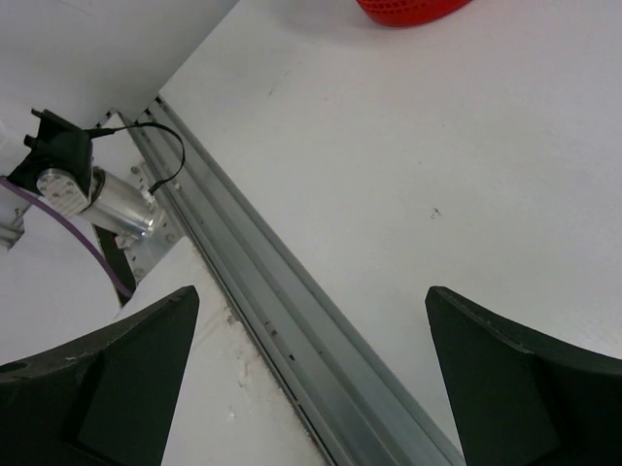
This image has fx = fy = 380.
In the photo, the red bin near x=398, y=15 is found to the right of the gripper.
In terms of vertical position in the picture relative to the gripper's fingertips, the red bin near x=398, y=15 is further up.
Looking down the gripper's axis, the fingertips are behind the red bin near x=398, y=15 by 37.4 cm.
